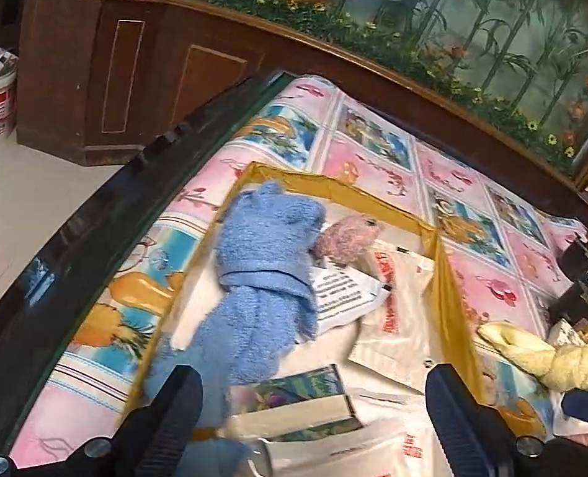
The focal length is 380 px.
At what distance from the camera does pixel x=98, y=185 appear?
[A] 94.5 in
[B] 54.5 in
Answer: B
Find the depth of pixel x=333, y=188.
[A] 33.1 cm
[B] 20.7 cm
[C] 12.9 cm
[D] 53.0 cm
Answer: A
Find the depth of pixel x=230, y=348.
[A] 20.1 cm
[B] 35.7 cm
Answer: A
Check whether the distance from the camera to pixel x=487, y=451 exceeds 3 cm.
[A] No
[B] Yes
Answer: B
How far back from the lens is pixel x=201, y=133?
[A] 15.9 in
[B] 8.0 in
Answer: A
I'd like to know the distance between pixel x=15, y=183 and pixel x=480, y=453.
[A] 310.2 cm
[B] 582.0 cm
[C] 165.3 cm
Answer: C
